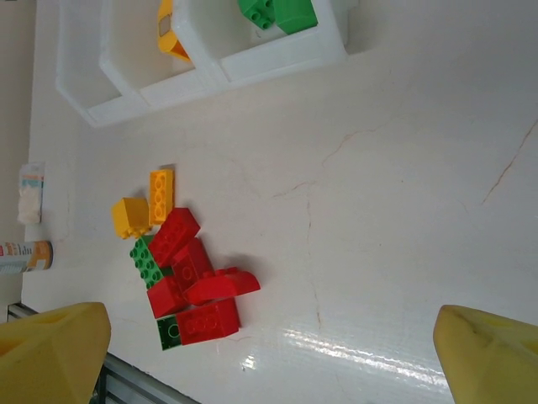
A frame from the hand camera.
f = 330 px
If someone slid the red lego seen at (180, 226) farther out on the gripper's same side, would it move right or left as seen by the camera?
Answer: left
Which half of the photo, left or right, would you crop off to keep the red lego seen at (180, 226)?
Answer: right
